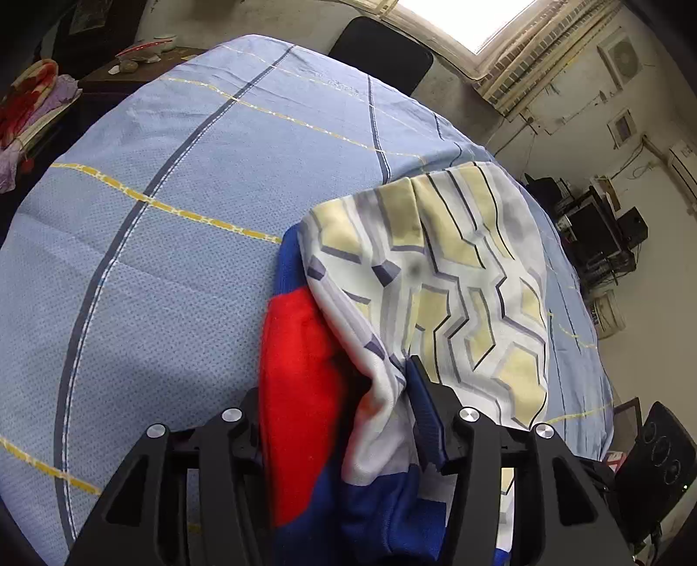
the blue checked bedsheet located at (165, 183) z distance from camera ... 5 inches
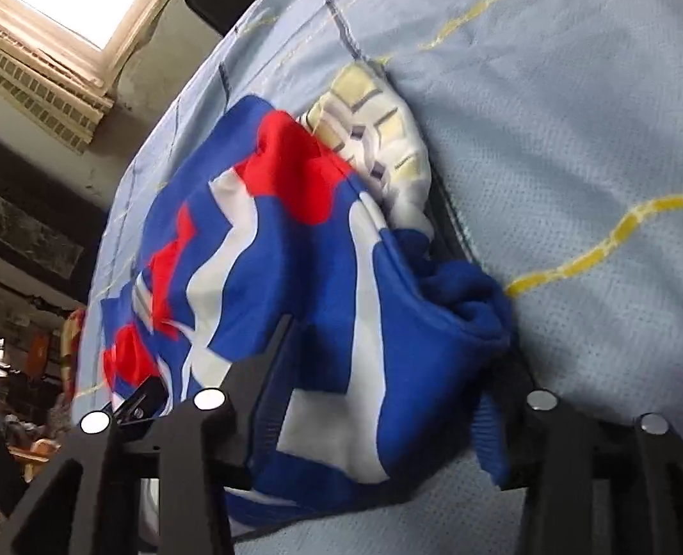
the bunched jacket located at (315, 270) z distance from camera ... 5 inches
